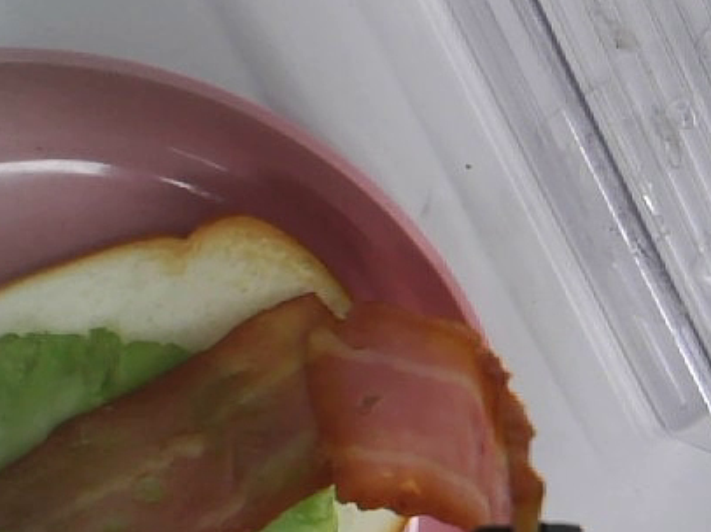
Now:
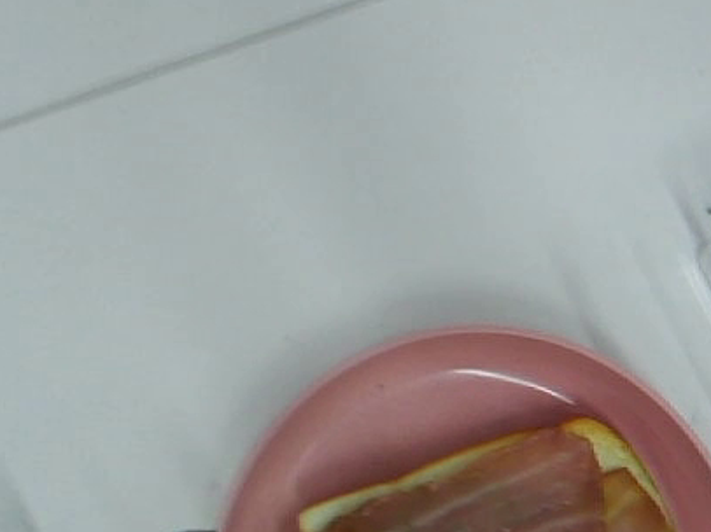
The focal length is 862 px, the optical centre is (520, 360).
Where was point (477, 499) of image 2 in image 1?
[37, 371]
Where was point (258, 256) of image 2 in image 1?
out of view
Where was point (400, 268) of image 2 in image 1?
out of view
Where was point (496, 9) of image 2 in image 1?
out of view
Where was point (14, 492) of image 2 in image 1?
out of view
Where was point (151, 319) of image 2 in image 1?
out of view
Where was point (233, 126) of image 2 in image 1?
out of view
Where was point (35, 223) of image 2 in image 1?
out of view
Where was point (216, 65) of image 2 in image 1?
out of view
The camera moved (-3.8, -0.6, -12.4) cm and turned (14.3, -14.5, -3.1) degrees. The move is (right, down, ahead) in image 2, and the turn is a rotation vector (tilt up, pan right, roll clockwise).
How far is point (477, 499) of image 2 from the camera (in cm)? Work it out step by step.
In image 1: (37, 371)
Lens distortion: small
With the camera's turn undone = (37, 371) rotated by (-14.3, 14.5, 3.1) degrees = (278, 561)
Shift in x = 278 - 477 = -199 px
Pixels from centre = 278 - 520 = -242 px
Depth = (focal length * move right - pixels from centre * move ahead) / shift = (862 * (-3.8) - (-242) * (-12.4)) / (-199) = (-3275.6 - 3000.8) / (-199) = -6276.4 / (-199) = 31.5 cm
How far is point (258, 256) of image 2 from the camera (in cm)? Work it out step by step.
In image 1: out of view, so can't triangulate
Estimated depth ≈ 35.9 cm
